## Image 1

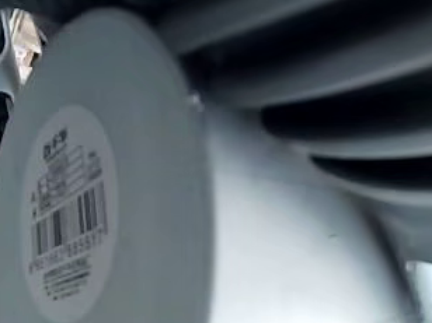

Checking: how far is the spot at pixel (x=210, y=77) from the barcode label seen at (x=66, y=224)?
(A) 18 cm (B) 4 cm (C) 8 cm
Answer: (B) 4 cm
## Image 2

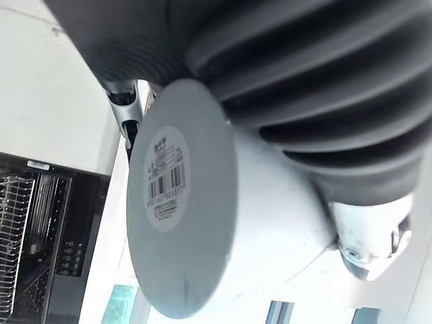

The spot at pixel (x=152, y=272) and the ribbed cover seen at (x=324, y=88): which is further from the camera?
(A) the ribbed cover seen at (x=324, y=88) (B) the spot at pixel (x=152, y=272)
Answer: (B) the spot at pixel (x=152, y=272)
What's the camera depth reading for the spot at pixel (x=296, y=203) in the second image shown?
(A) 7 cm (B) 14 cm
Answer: (A) 7 cm
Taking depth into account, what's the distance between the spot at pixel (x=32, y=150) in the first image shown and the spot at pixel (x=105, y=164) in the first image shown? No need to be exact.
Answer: 3 cm.
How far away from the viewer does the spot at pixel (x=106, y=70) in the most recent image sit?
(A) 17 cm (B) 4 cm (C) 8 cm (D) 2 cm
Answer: (C) 8 cm
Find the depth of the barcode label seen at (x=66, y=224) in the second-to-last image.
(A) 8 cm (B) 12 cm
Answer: (A) 8 cm
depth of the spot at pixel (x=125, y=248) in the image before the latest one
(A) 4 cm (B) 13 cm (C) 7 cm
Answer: (C) 7 cm
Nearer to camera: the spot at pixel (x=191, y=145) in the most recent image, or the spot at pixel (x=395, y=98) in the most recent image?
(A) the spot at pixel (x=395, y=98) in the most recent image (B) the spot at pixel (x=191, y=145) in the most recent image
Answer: (A) the spot at pixel (x=395, y=98) in the most recent image
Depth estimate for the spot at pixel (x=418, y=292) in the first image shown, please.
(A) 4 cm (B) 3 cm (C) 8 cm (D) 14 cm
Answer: (C) 8 cm
